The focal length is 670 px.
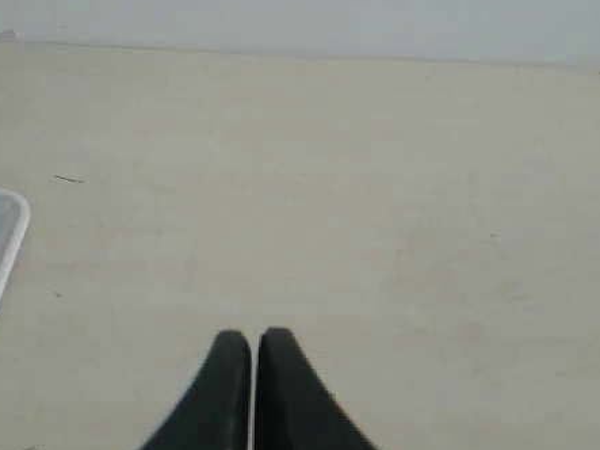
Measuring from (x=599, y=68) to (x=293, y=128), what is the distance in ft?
1.166

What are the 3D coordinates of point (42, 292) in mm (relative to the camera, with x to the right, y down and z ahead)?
(-145, 38, 372)

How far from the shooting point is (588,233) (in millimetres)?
465

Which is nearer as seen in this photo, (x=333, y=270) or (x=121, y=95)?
(x=333, y=270)

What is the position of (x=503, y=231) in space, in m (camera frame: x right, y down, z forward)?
(0.135, 0.004, 0.457)

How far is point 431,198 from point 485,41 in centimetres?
26.7

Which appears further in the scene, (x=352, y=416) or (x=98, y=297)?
(x=98, y=297)

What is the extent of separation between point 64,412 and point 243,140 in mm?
268

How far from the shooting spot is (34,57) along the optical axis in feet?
1.997

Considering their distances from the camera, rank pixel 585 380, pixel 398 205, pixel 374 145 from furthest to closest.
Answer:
pixel 374 145
pixel 398 205
pixel 585 380

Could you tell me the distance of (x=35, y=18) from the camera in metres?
0.623

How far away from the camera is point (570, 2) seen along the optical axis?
0.653 m

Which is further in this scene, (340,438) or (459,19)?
(459,19)

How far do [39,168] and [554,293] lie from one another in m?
0.350

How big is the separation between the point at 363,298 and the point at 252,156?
16.4cm

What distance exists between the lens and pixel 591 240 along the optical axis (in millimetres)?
458

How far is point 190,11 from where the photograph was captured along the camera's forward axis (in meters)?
0.629

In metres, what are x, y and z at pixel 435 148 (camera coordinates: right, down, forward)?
(0.108, -0.061, 0.538)

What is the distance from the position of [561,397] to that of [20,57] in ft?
1.727

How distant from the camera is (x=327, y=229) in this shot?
44.1 centimetres

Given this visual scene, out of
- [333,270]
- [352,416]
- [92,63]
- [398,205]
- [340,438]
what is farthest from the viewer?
[92,63]

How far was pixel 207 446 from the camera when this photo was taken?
7.9 cm

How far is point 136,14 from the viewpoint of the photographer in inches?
24.69
